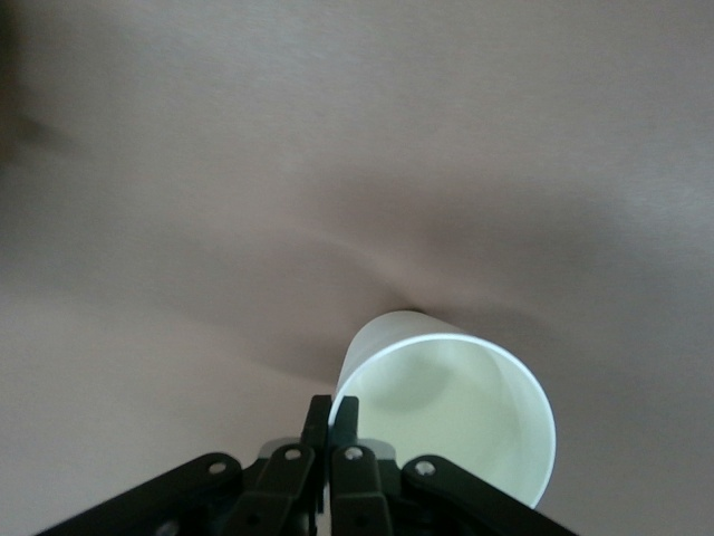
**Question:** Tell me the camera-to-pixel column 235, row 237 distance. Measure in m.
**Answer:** Roughly 0.219 m from the viewpoint.

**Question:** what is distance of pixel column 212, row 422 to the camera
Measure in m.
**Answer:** 0.255 m from the camera.

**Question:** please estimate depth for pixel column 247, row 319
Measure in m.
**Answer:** Close to 0.232 m.

